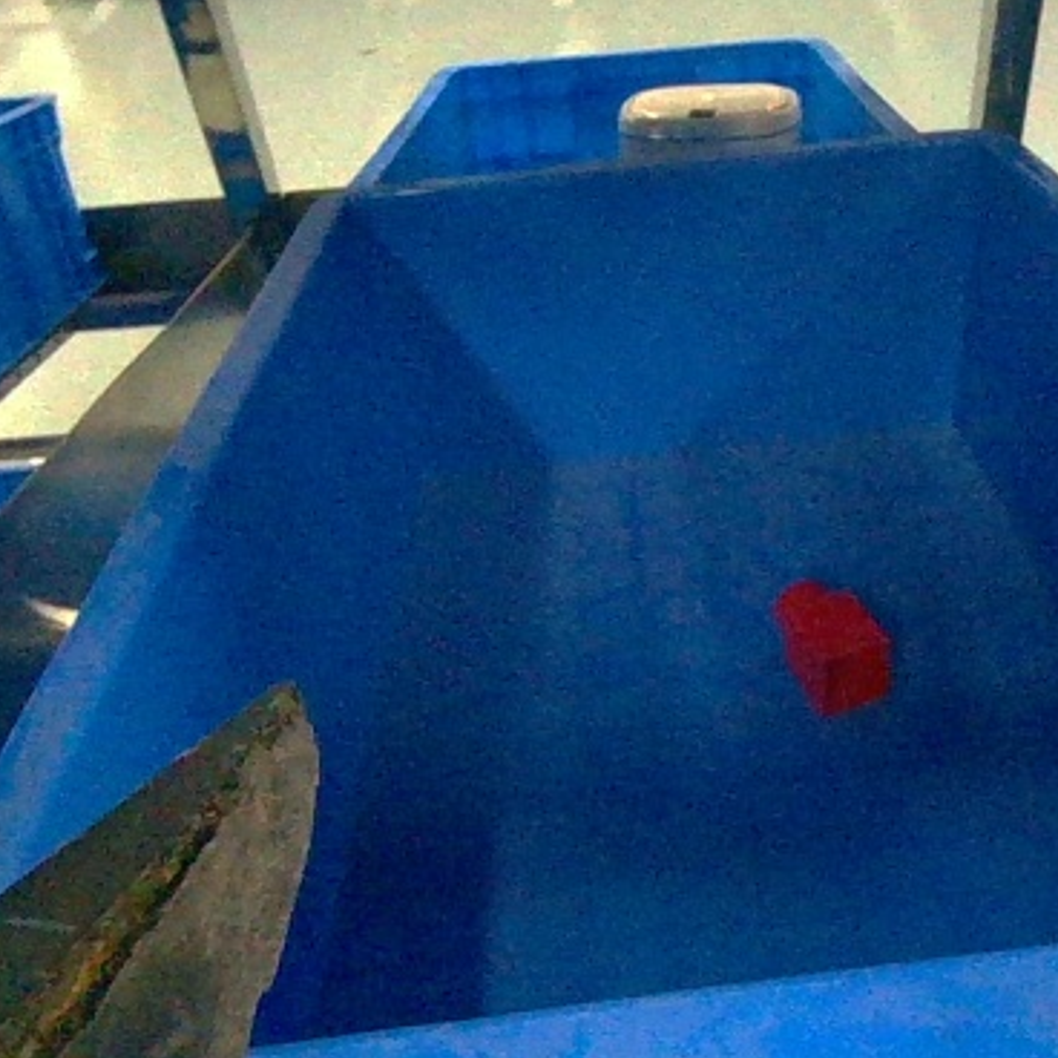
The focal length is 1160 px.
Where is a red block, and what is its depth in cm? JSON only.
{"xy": [838, 645], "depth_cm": 47.7}
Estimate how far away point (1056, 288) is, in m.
0.515
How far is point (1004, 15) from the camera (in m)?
0.951
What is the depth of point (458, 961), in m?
0.402
